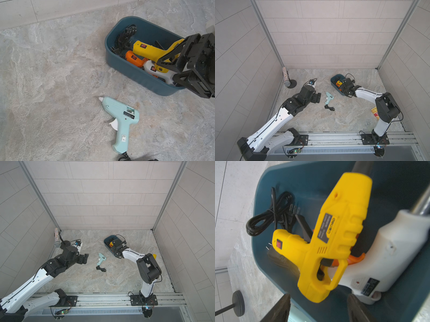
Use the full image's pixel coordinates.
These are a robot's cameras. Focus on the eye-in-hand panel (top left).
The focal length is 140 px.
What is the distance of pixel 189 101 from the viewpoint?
0.408 metres

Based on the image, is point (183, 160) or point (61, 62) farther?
point (61, 62)

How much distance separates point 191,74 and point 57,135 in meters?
0.302

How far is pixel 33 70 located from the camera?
0.391m

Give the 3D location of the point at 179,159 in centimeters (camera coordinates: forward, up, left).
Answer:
(33.0, -17.3, -16.4)

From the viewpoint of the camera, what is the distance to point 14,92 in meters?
0.350

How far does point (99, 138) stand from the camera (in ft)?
1.065

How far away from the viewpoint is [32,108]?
33.7cm

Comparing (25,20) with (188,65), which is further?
(25,20)

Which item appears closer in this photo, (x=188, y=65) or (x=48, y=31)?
(x=188, y=65)

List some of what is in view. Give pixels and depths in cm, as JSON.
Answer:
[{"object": "storage box", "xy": [134, 78], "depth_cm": 40.6}, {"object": "pale blue glue gun", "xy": [122, 117], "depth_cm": 33.7}]

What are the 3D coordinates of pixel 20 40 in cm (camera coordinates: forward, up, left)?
(44.0, 12.5, 29.5)

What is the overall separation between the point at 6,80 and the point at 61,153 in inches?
10.07

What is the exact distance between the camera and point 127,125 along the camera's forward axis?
0.329 metres

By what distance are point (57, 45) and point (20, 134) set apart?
0.278 meters

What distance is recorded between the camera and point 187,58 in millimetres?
289

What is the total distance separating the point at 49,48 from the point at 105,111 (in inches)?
10.42

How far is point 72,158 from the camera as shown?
0.964 ft
